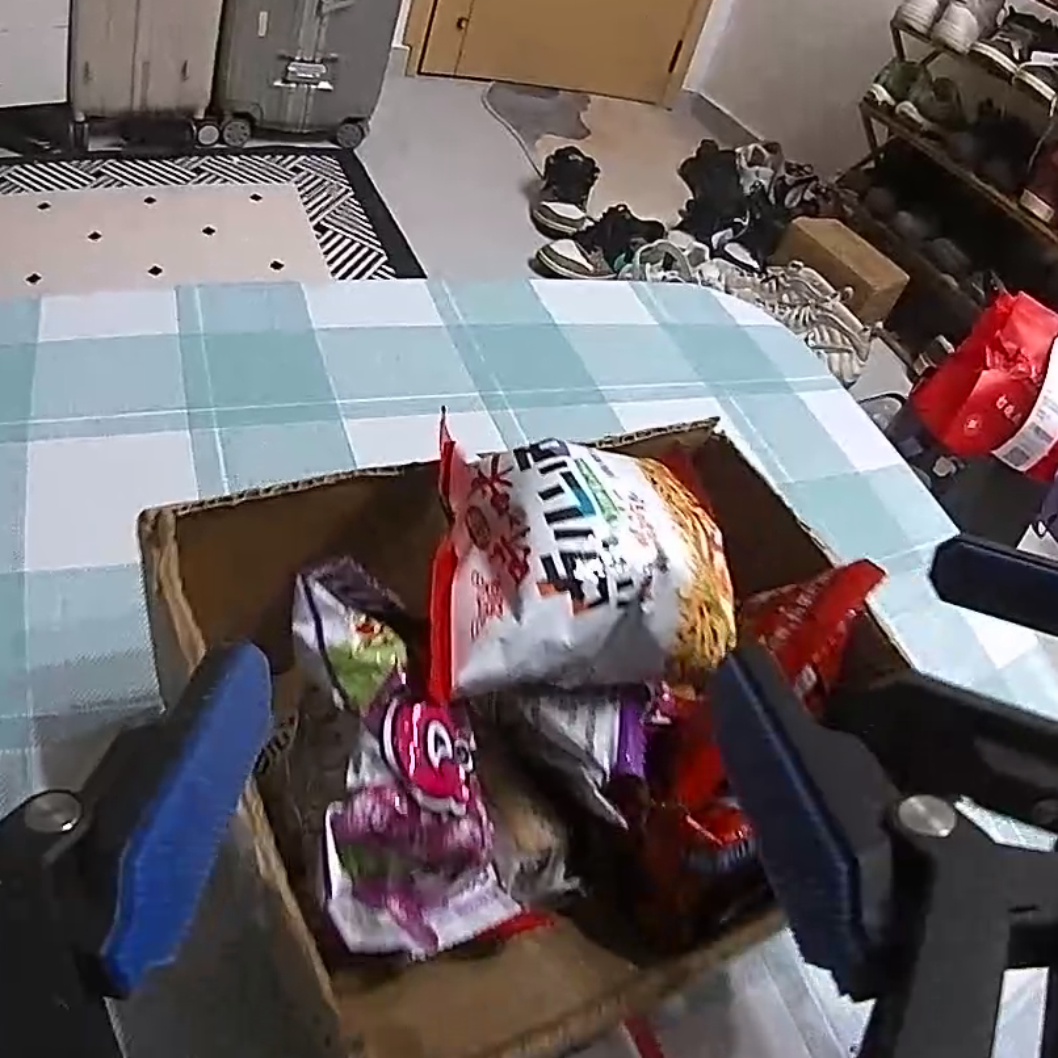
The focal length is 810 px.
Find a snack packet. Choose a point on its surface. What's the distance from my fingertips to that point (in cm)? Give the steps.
Where the fingertips would meet: pixel (489, 652), depth ≈ 13.1 cm
Snack packet: pixel (580, 569), depth ≈ 17.8 cm
Ahead = object depth - fingertip depth = 17.8 - 13.1 = 4.7 cm
Right of the fingertips ≈ 2.0 cm
Down from the fingertips ≈ -0.7 cm
Straight-line distance = √(ahead² + right² + down²) = √(4.7² + 2.0² + (-0.7)²) = 5.2 cm
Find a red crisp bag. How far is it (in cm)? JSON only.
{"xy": [1011, 397], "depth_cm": 90.2}
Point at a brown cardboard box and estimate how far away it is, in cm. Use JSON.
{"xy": [814, 243], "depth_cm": 151.6}
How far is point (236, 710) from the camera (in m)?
0.105
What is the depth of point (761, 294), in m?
1.495
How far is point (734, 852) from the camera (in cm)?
20.3
